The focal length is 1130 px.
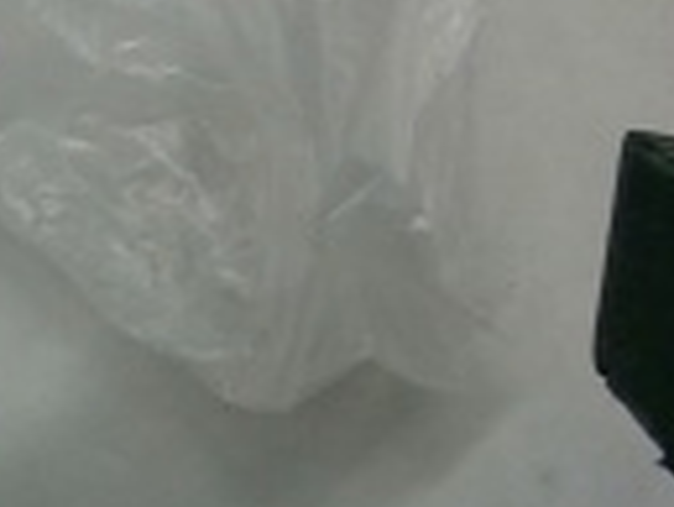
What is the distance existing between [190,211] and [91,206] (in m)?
0.014

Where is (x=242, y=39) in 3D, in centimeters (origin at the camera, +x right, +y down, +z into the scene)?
(-1.4, -3.2, 16.7)

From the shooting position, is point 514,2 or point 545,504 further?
point 514,2

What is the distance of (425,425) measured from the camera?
147 mm

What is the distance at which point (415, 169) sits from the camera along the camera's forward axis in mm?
163

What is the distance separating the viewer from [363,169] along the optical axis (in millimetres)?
161

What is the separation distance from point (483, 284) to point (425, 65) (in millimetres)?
35

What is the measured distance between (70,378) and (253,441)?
0.078 feet

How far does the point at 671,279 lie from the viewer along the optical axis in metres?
0.094

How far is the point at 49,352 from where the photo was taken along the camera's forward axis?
142 mm

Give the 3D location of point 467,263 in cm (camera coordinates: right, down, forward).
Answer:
(1.6, 0.1, 15.8)

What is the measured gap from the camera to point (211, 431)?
0.465 feet

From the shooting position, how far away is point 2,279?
144 millimetres

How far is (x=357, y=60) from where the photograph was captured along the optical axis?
0.553 feet

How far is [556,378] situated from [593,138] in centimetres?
3.7

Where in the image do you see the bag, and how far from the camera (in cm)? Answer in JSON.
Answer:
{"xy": [258, 279], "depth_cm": 15.1}
